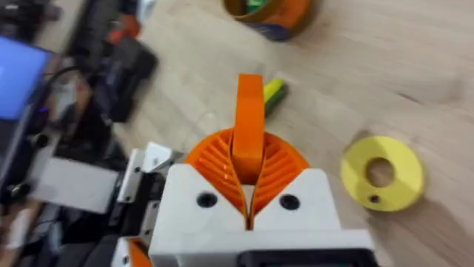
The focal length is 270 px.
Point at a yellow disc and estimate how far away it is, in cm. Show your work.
Position in the image: (389, 199)
Edge pixels: (382, 136), (382, 210)
Apparent size = 210 - 136 = 74 px
Real size ≈ 8.9 cm
Depth = focal length · real size / apparent size = 270 · 8.9 / 74 = 32.5 cm
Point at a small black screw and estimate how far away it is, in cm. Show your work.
Position in the image: (206, 199)
Edge pixels: (197, 199), (217, 199)
Apparent size = 217 - 197 = 20 px
Real size ≈ 1.1 cm
Depth = focal length · real size / apparent size = 270 · 1.1 / 20 = 14.8 cm
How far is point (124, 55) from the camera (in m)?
0.821
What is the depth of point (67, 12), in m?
2.079
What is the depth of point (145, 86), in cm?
81.1
